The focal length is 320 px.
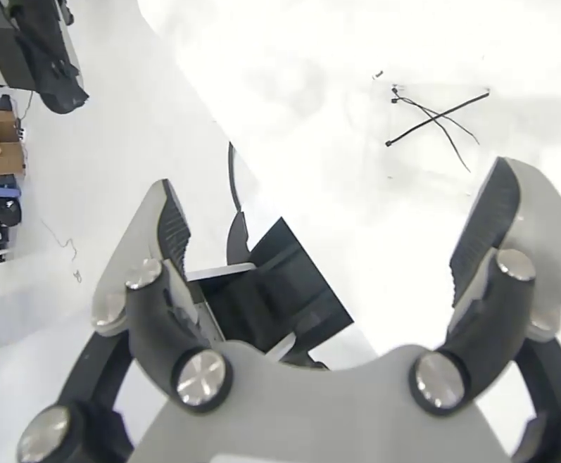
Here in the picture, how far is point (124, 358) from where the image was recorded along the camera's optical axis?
0.093 m

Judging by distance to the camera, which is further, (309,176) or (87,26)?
(87,26)

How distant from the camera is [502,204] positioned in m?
0.077

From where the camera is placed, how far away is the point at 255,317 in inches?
32.16

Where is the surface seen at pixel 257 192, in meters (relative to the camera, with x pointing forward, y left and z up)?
(0.925, 0.063, 0.122)

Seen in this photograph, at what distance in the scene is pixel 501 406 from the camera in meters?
0.285

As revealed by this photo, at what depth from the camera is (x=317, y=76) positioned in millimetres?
313

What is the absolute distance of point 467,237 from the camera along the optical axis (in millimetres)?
89

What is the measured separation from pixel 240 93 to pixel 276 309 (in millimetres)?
556

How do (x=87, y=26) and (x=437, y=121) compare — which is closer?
(x=437, y=121)

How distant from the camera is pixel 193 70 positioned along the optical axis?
456 millimetres

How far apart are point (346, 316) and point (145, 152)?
1.828m

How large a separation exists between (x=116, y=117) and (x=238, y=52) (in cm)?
229.1

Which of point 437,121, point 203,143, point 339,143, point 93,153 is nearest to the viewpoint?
point 437,121

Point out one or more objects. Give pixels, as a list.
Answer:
- ties [438,117]

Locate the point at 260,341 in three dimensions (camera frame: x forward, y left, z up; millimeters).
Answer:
(802, 38, -234)

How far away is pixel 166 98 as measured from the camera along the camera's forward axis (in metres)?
1.789

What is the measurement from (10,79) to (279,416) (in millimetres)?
186
